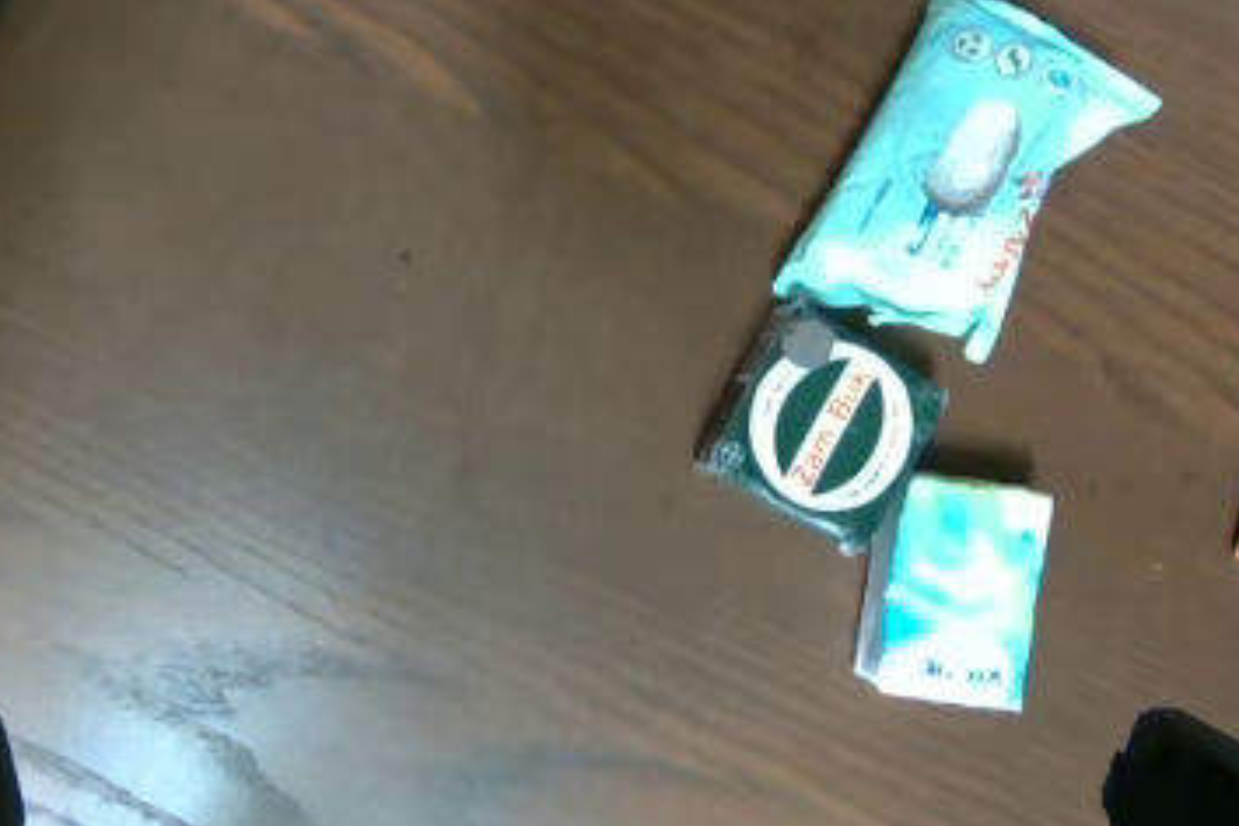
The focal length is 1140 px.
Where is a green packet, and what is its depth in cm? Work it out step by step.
Pixel: (831, 411)
Edges: (735, 374), (907, 475)
Size in the image = sqrt((907 - 735)^2 + (475 - 374)^2) = 199 px
Actual size ≈ 6.7 cm
Depth = focal length * actual size / size in the image = 1140 * 6.7 / 199 = 38.4 cm
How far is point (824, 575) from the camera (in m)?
0.402
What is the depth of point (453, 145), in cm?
39.0
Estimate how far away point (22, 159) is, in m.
0.373
